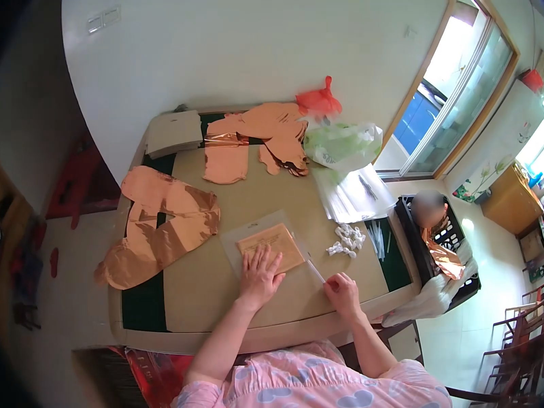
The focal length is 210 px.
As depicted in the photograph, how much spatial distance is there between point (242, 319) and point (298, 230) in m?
0.284

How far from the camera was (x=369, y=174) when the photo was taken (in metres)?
0.723

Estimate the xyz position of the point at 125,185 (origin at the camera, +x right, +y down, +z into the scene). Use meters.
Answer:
(-0.504, -0.061, 0.583)

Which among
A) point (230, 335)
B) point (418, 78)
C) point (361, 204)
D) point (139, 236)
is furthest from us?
point (418, 78)

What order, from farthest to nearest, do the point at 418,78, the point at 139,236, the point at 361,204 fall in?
the point at 418,78, the point at 361,204, the point at 139,236

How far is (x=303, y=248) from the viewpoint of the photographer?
0.540 metres

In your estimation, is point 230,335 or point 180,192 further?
point 180,192

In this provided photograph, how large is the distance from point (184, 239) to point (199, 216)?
0.254ft

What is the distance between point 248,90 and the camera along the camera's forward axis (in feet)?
2.997

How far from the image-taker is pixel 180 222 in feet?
1.774

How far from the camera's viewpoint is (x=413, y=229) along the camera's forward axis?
0.572m

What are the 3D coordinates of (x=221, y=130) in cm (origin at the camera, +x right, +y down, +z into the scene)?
(-20.4, -28.8, 77.7)

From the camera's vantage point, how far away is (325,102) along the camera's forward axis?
90.9cm

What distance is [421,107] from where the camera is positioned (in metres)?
1.774

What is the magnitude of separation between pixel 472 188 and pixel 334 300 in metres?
2.740

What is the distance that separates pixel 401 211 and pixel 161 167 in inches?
36.74

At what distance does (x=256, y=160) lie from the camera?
0.703 meters

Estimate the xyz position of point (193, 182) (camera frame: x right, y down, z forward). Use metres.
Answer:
(-0.246, -0.065, 0.617)

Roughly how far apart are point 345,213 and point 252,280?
1.142 ft

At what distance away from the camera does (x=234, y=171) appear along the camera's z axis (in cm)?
66.1

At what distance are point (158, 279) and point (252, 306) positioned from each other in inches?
10.10

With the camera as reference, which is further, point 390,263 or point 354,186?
point 354,186
